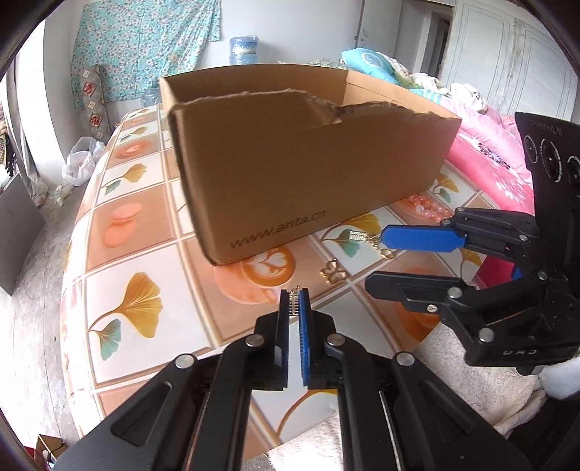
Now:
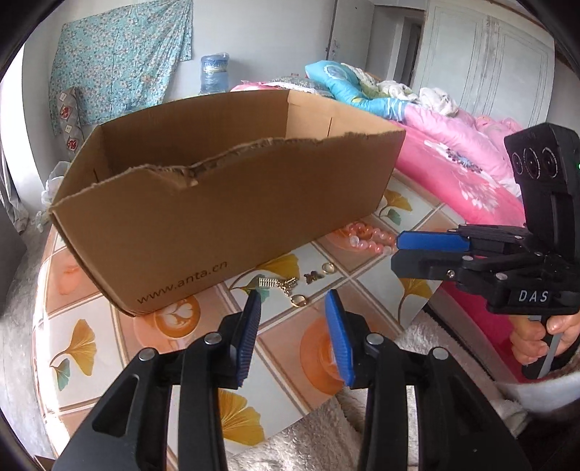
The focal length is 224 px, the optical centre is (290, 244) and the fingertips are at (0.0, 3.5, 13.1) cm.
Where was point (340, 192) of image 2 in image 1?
[414, 162]
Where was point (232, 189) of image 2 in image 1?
[355, 137]
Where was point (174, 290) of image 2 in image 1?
[272, 235]
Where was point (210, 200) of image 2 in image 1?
[337, 143]
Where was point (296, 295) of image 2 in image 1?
[383, 249]
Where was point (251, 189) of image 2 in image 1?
[365, 141]
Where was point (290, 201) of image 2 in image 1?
[384, 162]
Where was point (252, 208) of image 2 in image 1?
[360, 159]
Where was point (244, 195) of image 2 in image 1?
[359, 145]
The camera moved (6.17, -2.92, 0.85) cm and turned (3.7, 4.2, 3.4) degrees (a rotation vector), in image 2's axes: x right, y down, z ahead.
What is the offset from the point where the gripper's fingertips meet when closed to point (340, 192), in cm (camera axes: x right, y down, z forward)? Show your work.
Same point in image 1: (414, 162)
Lens distortion: too large to triangulate
Depth: about 19.3 cm
Right of the camera: about 4.5 cm
Down from the camera: about -4.7 cm
Offset = (right, down, depth) - fingertips = (4.5, -4.7, 19.3) - (0.0, 3.5, 13.1) = (4.5, -8.2, 6.2) cm
Would closing now pinch that exact spot? no
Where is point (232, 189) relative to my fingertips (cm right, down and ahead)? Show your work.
Same point in image 1: (355, 137)
Lens distortion: too large to triangulate
Depth: about 12.4 cm
Right of the camera: about -3.3 cm
Down from the camera: about -3.2 cm
Offset = (right, down, depth) - fingertips = (-3.3, -3.2, 12.4) - (0.0, 3.5, 13.1) = (-3.3, -6.7, -0.7) cm
Would closing now pinch that exact spot? no
